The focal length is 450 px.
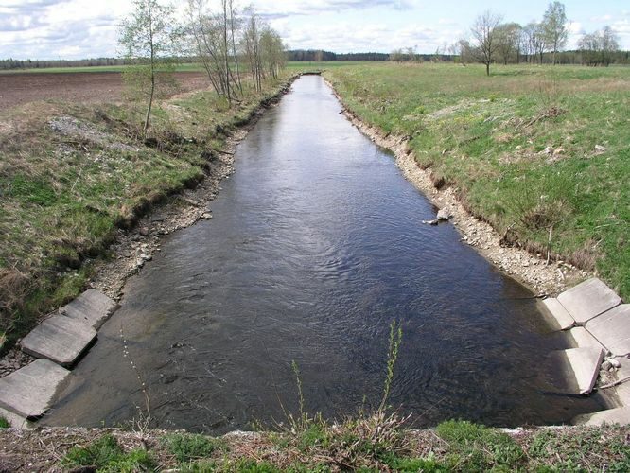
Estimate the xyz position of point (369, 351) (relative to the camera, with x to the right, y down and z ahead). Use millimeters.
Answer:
(1534, 3242, 12625)

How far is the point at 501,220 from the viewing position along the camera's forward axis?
19109mm

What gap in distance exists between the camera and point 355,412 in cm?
1045

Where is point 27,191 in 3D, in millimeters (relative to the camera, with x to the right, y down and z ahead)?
(-11675, -1827, 18203)

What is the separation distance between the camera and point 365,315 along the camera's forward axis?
1430cm

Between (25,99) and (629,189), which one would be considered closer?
(629,189)

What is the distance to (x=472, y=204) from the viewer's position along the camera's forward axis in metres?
21.6

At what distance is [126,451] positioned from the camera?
8273 millimetres

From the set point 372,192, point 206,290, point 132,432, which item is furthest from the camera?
point 372,192

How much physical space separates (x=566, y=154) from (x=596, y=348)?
11.9m

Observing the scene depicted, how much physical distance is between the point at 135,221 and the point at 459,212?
15.5 meters

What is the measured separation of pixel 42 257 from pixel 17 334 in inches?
137

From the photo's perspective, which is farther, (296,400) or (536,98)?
(536,98)

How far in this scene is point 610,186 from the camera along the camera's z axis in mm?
17234

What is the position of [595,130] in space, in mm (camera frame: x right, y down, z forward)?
(13697, -5197, 21859)

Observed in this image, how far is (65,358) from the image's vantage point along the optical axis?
40.5 feet

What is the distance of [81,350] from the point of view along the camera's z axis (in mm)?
12844

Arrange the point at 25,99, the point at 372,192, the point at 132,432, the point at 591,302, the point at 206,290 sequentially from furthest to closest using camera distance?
the point at 25,99
the point at 372,192
the point at 206,290
the point at 591,302
the point at 132,432

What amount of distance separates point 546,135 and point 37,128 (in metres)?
26.6

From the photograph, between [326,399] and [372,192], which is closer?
[326,399]

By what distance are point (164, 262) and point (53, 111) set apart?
1507 centimetres

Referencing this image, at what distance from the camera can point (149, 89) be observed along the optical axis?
1183 inches

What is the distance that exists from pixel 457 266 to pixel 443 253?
131 cm
